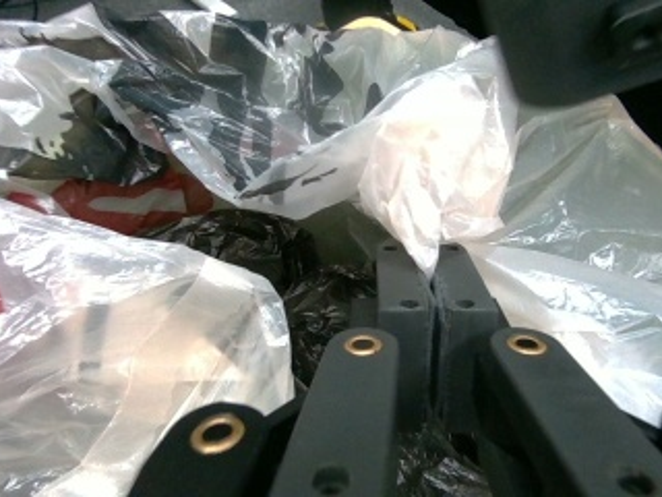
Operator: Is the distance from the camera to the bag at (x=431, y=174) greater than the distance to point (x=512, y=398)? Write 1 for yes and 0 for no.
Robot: 1
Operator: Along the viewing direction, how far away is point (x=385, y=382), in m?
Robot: ~0.06 m
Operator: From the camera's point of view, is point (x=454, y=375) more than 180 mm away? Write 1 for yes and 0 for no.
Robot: 0
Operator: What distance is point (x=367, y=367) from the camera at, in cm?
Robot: ~7 cm
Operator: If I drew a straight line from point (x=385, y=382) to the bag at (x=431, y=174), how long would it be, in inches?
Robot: ~2 in
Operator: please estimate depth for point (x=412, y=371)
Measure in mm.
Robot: ~80 mm
